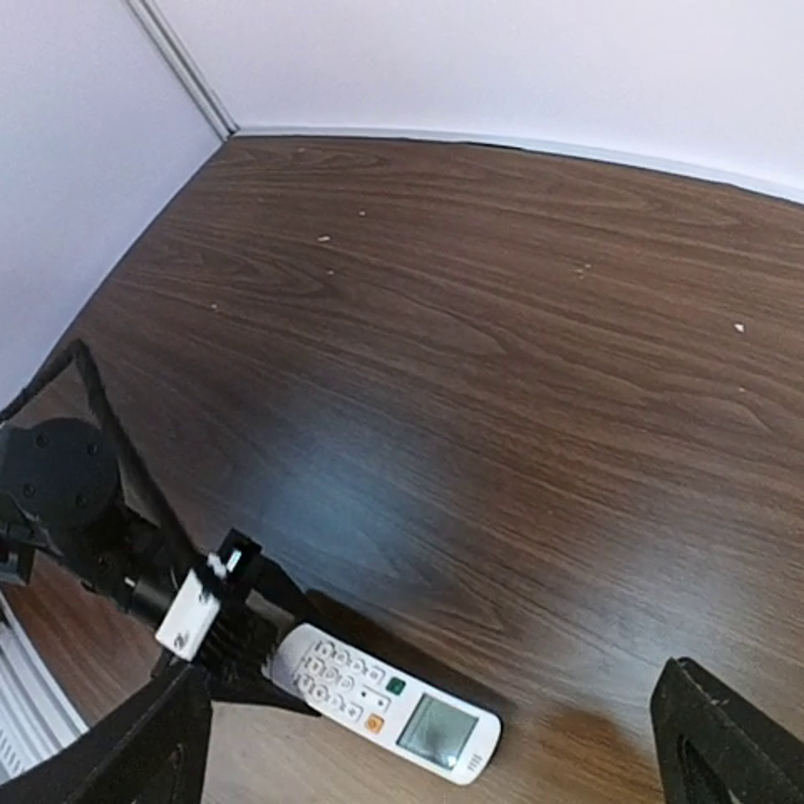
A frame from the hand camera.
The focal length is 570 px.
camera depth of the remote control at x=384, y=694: 305 millimetres
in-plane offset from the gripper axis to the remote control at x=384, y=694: left: 25 millimetres, down: 195 millimetres
